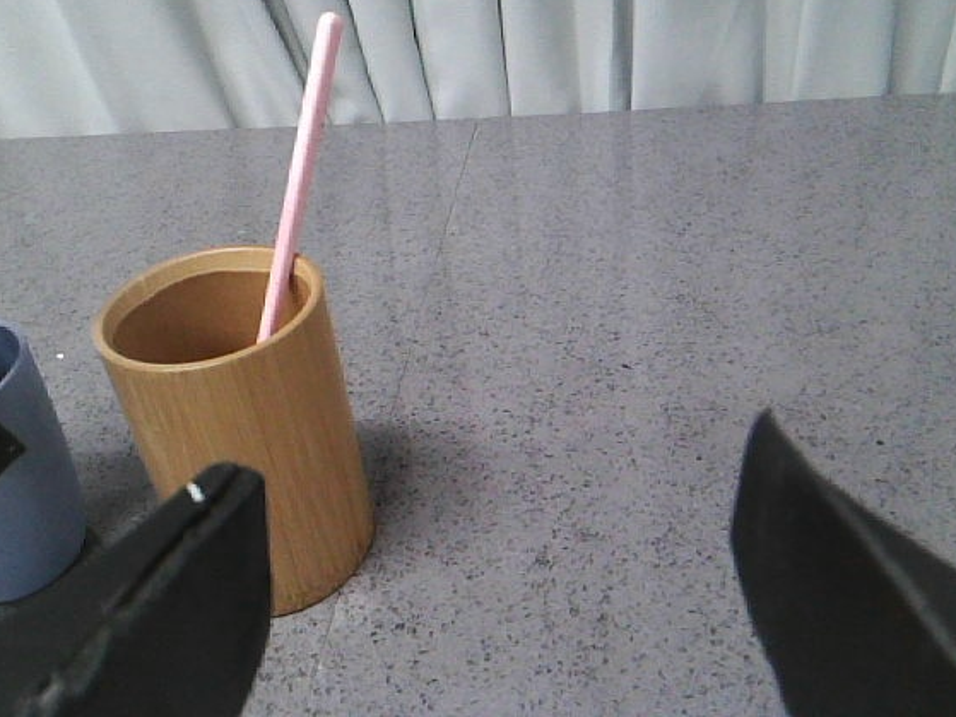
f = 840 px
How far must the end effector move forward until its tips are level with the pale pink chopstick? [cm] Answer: 23
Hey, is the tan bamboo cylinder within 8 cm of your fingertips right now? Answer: no
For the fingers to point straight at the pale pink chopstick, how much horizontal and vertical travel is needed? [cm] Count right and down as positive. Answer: -6, -5
